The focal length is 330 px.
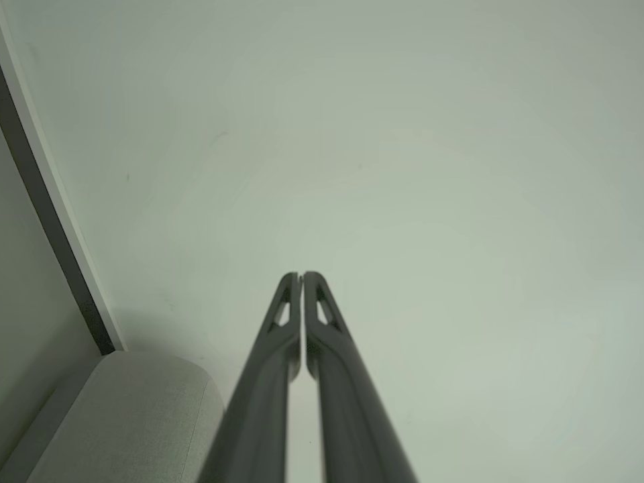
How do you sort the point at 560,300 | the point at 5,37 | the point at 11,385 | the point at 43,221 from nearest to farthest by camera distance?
the point at 5,37 → the point at 11,385 → the point at 43,221 → the point at 560,300

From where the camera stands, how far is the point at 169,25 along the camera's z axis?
1.540 feet

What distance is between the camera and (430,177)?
2.023ft

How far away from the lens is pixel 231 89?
52.0cm

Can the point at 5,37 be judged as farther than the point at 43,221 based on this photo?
No

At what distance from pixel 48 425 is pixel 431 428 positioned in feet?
3.284

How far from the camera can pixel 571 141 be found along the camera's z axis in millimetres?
595

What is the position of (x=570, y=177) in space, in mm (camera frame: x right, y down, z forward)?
(450, -116, 628)

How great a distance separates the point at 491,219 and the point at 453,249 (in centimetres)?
8.9

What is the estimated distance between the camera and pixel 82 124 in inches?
20.62

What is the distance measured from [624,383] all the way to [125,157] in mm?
1387

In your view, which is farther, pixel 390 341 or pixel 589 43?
pixel 390 341

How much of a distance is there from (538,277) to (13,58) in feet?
3.437

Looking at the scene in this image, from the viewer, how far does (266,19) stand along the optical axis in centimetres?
47.8

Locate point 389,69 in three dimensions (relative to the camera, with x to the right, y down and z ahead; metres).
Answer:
(0.103, -0.266, 0.525)

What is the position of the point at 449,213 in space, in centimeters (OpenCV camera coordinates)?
(24.2, -5.3, 65.5)

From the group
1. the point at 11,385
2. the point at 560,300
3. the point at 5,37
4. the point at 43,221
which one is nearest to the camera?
the point at 5,37

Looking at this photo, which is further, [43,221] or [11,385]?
[43,221]

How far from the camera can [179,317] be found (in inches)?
29.50

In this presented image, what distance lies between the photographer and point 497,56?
1.720ft

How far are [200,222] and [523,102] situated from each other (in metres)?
0.599

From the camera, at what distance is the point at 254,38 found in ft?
1.605

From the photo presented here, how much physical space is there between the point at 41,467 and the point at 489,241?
34.64 inches
